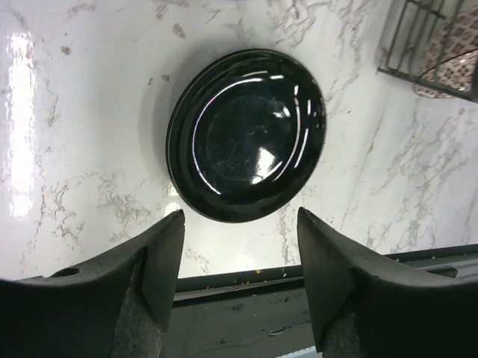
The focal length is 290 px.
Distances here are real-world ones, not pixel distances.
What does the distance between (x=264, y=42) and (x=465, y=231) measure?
1.805 feet

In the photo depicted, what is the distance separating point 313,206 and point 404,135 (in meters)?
0.15

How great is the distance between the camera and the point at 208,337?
33.1cm

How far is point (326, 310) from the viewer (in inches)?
3.76

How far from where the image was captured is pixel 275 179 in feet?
0.91

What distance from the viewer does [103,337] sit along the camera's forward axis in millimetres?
66

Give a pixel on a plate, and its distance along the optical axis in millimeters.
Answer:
[247, 134], 251 millimeters

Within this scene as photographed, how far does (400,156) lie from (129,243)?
14.59 inches

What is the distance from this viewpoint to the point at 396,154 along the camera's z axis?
1.214 ft

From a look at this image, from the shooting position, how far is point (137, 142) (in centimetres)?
22.3

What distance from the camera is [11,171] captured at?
0.635ft

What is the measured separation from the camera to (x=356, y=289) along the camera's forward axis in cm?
7.0

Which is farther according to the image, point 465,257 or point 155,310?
point 465,257

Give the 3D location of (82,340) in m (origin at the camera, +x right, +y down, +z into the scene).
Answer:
(-0.034, 0.034, 0.060)

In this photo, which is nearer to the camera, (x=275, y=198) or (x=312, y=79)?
(x=312, y=79)

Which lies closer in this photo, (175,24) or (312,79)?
(175,24)

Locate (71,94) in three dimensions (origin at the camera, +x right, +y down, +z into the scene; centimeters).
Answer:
(-11.4, -5.7, 19.3)

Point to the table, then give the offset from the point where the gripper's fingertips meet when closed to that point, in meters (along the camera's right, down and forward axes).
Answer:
(75, 149), offset (-0.117, -0.040, 0.056)

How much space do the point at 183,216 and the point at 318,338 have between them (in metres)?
0.08
